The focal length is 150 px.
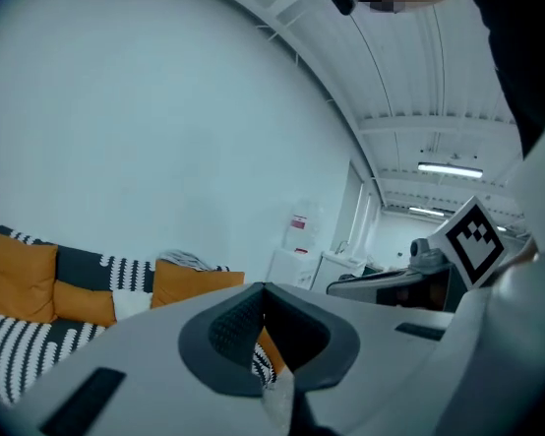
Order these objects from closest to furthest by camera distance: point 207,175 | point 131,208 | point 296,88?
point 131,208 < point 207,175 < point 296,88

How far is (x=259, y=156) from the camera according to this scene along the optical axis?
3.410 feet

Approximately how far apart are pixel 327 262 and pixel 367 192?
2.825 metres

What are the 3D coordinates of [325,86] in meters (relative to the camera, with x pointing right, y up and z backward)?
(0.632, 1.494, -1.305)

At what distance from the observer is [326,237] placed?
202.8 cm

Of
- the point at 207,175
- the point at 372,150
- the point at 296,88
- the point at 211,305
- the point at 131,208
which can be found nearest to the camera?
the point at 211,305

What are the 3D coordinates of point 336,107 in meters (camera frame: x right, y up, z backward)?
(0.941, 1.545, -1.723)

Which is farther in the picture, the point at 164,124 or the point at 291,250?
the point at 291,250

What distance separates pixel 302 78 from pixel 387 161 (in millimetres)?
2689

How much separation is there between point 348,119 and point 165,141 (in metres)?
2.224

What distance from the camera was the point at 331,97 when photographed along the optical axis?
1.545 meters

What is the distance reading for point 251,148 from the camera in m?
0.979

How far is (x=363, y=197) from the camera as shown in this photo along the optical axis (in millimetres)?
3531

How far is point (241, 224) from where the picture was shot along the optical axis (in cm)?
105.0

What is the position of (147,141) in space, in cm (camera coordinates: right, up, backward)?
(-63.1, 38.5, -54.8)

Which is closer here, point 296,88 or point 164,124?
point 164,124

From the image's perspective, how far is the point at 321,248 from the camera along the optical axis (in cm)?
198.6

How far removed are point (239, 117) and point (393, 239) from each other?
5.957 metres

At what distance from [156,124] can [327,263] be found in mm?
2276

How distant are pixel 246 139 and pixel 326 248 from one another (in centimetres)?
180.2

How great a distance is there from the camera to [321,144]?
61.52 inches

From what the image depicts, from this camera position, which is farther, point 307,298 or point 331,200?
point 331,200

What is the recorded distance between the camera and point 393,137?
194.1 centimetres
